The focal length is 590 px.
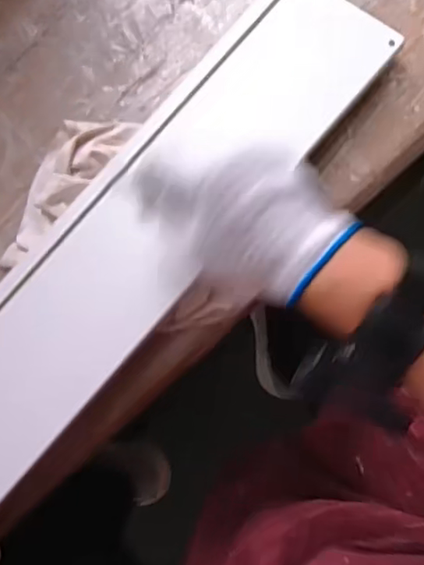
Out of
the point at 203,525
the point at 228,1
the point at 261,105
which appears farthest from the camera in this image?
the point at 203,525

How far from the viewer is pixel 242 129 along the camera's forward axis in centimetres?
46.5

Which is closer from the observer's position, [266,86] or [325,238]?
[325,238]

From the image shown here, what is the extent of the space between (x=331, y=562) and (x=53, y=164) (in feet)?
1.317

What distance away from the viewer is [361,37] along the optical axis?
0.480m

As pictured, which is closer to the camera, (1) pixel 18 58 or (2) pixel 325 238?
(2) pixel 325 238

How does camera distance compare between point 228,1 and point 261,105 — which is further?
point 228,1

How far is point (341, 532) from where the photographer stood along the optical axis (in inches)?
19.11

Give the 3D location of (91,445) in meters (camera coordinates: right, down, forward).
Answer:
(-0.098, 0.132, 0.468)

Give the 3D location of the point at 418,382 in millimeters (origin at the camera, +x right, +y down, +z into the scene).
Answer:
(115, 56, 333)

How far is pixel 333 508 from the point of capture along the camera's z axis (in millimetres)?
493

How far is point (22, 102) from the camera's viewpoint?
0.523 metres

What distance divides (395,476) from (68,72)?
0.453 meters

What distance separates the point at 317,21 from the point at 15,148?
0.277m

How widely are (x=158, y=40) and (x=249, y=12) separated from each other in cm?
8.1

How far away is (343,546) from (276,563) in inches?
2.32

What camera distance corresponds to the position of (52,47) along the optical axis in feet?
1.743

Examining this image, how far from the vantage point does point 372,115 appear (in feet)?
1.596

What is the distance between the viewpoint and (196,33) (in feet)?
1.700

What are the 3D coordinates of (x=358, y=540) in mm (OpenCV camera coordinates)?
(119, 212, 480)

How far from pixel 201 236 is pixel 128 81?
0.746 ft

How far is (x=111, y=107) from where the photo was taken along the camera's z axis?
1.693 ft

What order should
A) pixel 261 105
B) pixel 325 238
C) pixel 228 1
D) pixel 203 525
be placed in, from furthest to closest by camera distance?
pixel 203 525 > pixel 228 1 > pixel 261 105 > pixel 325 238
